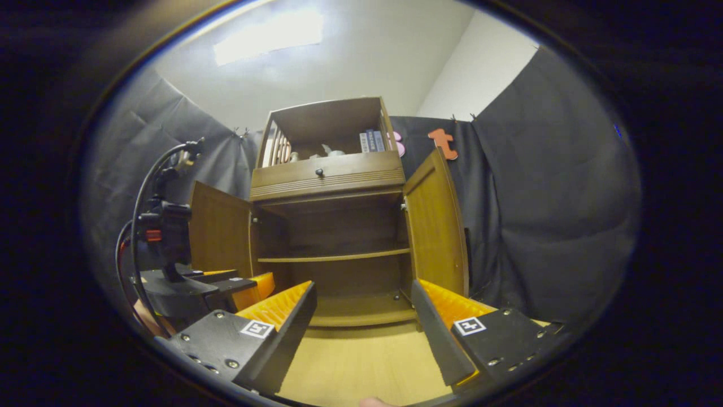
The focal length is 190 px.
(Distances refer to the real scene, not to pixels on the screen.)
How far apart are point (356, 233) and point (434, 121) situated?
1190mm

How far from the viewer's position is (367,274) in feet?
2.797

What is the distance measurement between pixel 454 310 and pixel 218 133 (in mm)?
1297

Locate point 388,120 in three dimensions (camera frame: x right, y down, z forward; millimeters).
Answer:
(119, -449, 729)

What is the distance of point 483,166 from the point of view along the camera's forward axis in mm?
1037

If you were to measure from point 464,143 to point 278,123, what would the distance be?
1.274 m

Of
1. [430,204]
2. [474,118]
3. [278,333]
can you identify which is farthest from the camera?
[474,118]

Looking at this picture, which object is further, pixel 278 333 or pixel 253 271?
pixel 253 271

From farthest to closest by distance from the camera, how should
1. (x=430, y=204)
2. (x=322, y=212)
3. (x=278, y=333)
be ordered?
(x=322, y=212), (x=430, y=204), (x=278, y=333)

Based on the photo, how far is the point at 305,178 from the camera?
566 millimetres

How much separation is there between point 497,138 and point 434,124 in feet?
1.734

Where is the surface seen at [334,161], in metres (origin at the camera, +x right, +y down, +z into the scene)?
(-0.096, -0.178, 0.585)

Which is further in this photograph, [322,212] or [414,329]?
[322,212]

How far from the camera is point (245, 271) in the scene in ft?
1.516

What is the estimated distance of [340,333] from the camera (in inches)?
20.65

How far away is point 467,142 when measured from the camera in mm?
1141

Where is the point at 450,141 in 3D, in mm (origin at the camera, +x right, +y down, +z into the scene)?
(650, -557, 1145)

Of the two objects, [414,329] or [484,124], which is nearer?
[414,329]

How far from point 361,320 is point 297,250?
0.472m

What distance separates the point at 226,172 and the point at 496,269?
1.771 meters

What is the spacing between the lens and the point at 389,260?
873mm

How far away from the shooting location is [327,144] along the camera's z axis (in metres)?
1.031

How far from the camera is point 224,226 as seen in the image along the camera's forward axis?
41.3 centimetres
